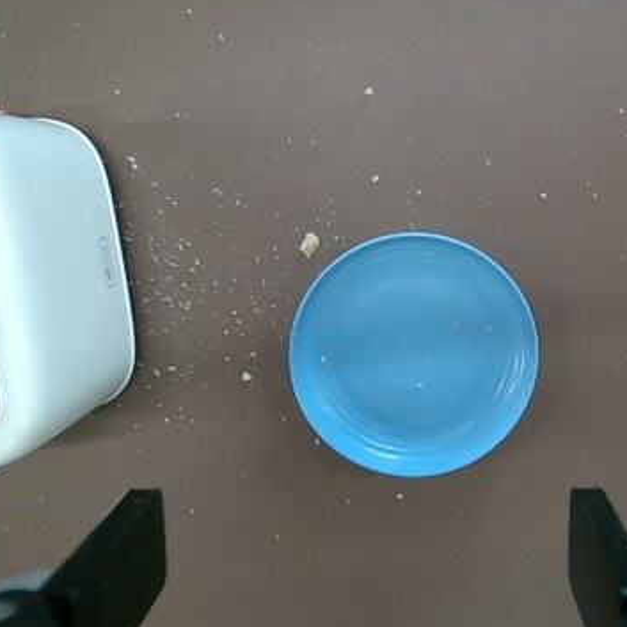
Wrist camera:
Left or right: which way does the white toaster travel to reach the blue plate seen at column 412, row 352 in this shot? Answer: right
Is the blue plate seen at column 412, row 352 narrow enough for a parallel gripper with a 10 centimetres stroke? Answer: no
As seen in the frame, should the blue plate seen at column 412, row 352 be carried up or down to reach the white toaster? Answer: up
